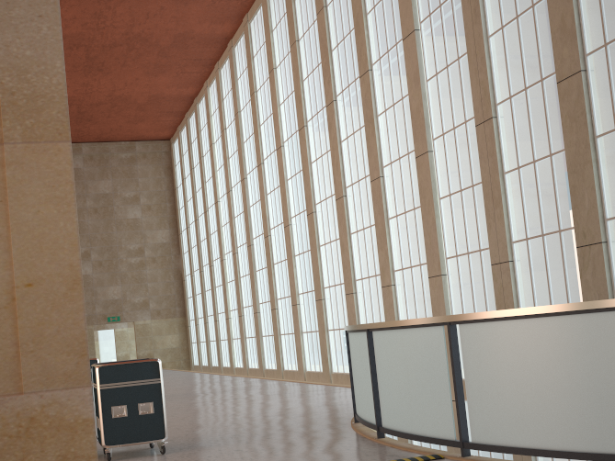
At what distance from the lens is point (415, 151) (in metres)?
24.1

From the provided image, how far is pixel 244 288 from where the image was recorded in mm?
44160

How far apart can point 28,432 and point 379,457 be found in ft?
17.9

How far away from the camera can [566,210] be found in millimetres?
17946

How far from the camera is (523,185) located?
63.6ft

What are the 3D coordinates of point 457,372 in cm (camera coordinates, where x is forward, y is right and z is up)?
(1008, 184, -175)

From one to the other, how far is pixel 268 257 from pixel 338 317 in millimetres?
8768

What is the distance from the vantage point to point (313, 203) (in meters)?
32.7

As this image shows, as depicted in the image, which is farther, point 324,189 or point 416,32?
point 324,189

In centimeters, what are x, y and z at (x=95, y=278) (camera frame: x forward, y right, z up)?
(5910, -1569, -354)

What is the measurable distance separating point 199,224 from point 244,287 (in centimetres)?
1152

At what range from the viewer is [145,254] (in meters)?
60.6

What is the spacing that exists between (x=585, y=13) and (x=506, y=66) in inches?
111

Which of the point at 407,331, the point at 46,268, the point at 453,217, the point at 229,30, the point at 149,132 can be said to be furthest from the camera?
the point at 149,132

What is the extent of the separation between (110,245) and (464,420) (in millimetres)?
52490

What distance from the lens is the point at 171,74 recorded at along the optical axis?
47.6 metres

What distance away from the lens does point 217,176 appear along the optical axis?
48.6 m

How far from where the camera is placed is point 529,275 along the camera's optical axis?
19281 mm

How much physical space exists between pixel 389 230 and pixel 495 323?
1683 cm

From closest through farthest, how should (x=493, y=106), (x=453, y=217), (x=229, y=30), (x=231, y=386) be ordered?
(x=493, y=106), (x=453, y=217), (x=231, y=386), (x=229, y=30)

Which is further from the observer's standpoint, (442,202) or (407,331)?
(442,202)

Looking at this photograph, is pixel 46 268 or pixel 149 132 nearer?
pixel 46 268

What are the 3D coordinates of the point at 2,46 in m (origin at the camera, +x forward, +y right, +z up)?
(6.74, -2.54, 1.54)
